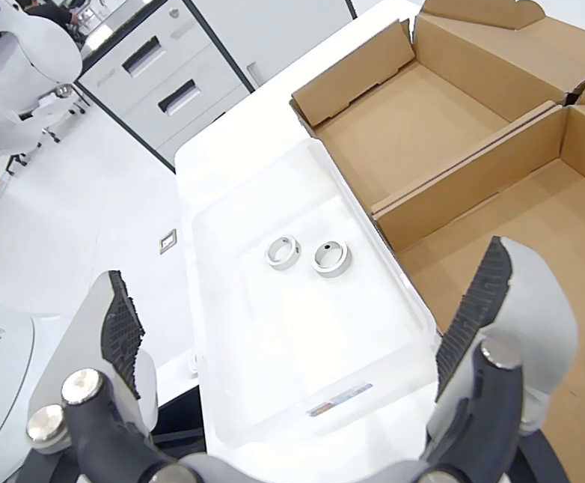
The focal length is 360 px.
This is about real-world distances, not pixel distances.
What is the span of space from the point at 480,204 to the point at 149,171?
8.466 feet

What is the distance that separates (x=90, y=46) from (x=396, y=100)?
35.05 inches

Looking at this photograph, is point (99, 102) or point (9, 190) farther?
point (9, 190)

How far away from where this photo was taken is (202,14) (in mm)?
940

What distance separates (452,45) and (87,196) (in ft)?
10.213

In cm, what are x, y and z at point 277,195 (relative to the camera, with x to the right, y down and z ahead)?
(-2.6, -6.1, 49.1)

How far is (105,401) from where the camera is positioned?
0.250 feet

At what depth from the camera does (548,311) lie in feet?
0.246

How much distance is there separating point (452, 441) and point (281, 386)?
0.355m

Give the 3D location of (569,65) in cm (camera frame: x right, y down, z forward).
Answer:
(30.6, -19.7, 37.3)

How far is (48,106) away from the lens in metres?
0.441

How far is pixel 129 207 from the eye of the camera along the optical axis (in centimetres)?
246.9

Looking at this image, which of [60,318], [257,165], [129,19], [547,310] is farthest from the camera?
[129,19]

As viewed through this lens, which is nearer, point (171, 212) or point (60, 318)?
point (60, 318)

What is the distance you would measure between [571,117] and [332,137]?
1.098ft

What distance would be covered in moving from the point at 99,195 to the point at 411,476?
126.39 inches

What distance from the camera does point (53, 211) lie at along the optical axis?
316.6cm

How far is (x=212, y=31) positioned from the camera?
3.187ft

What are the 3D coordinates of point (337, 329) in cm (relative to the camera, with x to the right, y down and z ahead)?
(4.5, 9.7, 39.2)

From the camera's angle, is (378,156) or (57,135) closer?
(378,156)

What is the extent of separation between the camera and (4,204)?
4.109 meters

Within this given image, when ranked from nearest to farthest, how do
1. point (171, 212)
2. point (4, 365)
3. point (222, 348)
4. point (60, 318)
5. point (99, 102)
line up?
point (222, 348) < point (4, 365) < point (60, 318) < point (99, 102) < point (171, 212)

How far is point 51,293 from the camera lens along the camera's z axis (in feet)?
7.802
